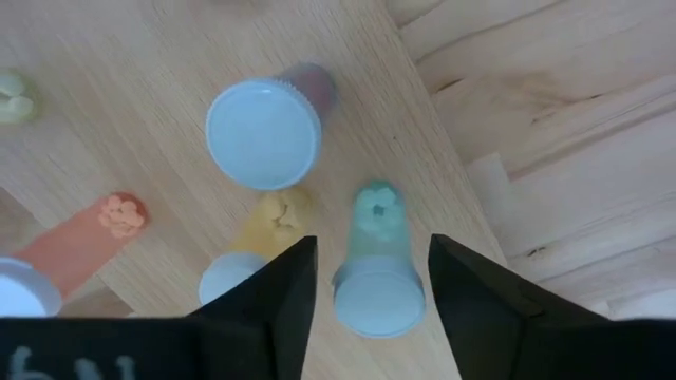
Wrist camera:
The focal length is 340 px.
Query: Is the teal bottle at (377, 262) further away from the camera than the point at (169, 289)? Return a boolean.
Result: False
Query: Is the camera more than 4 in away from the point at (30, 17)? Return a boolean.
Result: True
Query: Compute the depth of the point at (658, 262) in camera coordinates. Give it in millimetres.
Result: 207
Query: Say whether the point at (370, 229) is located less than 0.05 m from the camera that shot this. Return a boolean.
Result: False
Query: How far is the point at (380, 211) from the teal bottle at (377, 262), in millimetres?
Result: 36
